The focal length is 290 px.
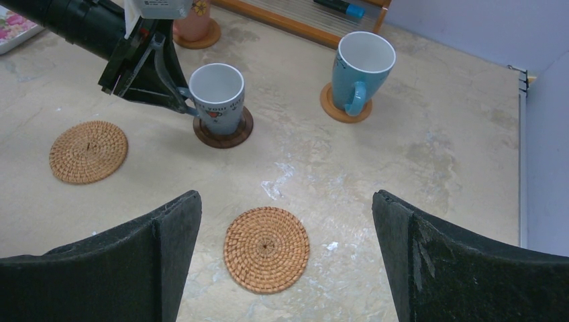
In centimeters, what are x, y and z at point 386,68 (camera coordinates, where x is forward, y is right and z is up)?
(41.4, 13.8, 14.0)

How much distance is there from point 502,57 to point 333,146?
17.88 inches

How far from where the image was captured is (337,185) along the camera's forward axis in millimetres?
421

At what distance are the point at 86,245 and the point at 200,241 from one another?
298 mm

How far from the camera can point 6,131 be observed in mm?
403

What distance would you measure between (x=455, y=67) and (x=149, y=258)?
2.138 feet

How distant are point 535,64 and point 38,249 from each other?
89.3cm

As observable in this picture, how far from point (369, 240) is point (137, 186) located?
0.32 meters

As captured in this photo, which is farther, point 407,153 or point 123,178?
point 407,153

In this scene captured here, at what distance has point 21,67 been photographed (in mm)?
458

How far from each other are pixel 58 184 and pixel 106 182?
0.06 metres

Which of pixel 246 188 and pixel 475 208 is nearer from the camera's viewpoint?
pixel 246 188

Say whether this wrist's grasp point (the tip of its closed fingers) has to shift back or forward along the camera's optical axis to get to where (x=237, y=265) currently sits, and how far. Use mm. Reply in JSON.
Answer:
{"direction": "forward", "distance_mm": 199}

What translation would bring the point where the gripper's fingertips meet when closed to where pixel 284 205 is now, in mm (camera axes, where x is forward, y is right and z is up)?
(248, -6, -39)

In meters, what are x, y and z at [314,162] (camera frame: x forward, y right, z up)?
(0.435, 0.036, 0.006)

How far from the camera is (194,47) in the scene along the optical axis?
516 millimetres

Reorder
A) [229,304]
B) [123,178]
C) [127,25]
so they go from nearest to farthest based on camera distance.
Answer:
[127,25]
[229,304]
[123,178]

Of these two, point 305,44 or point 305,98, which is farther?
point 305,44

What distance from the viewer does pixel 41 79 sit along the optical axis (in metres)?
0.45

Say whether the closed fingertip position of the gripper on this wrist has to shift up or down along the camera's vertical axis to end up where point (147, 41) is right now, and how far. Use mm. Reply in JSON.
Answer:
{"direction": "up", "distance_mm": 139}

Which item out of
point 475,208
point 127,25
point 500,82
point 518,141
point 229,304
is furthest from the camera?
point 500,82

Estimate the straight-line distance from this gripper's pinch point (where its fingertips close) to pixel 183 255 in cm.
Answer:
5.6

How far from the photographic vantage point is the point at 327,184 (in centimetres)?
42.0

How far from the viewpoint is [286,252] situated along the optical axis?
14.28 inches

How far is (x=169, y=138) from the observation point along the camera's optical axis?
42.7cm

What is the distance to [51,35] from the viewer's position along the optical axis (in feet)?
1.63

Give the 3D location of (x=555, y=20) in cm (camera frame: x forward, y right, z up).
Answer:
(52.2, 48.1, 26.3)
